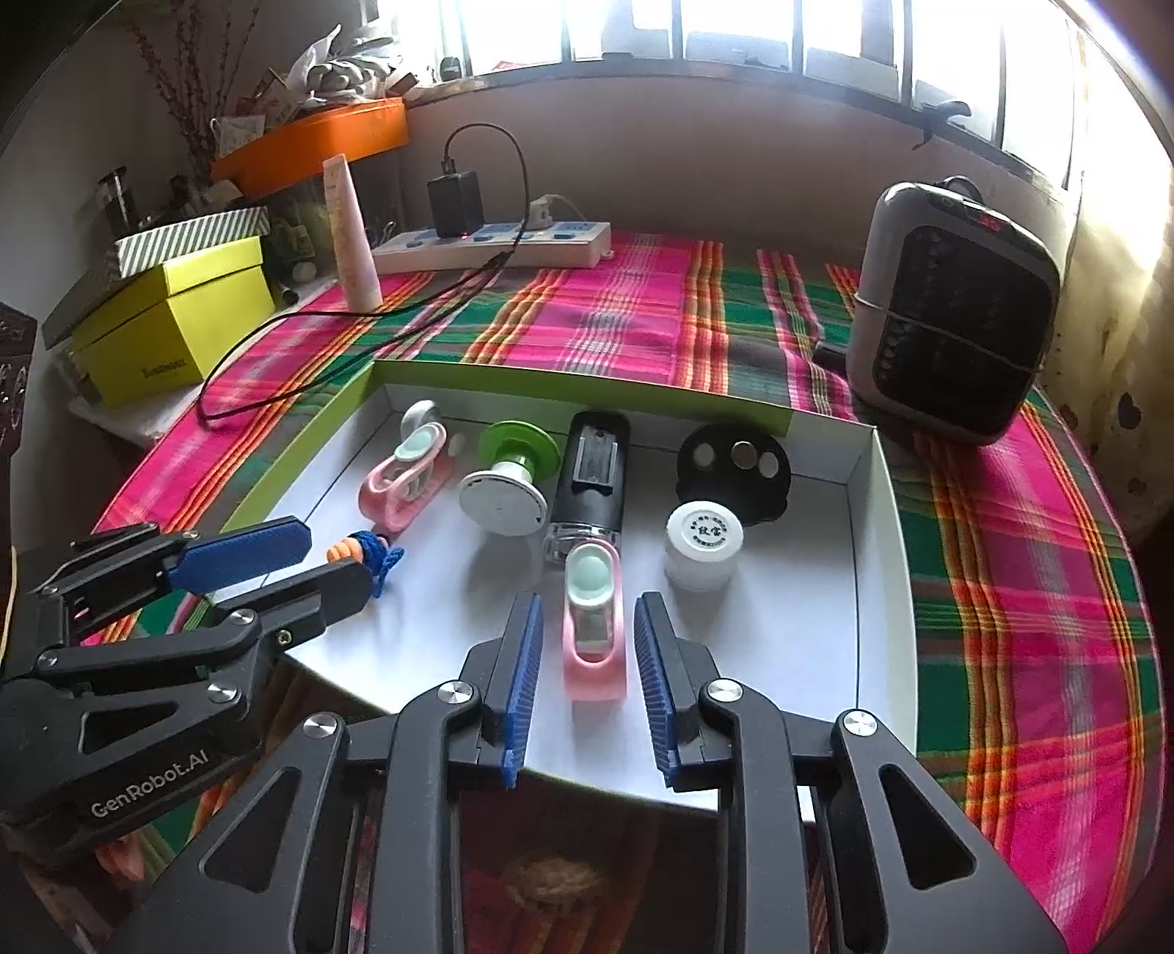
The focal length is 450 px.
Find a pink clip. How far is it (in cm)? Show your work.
Position in the image: (593, 654)
Endpoints: (563, 621), (622, 618)
Size in the image = sqrt((622 - 563)**2 + (621 - 618)**2) = 59 px
Physical size ~ 1.7 cm
Distance = focal length * physical size / size in the image = 450 * 1.7 / 59 = 13.0 cm
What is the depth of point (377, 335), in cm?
30.7
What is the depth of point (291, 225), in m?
0.41
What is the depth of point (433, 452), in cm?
18.3
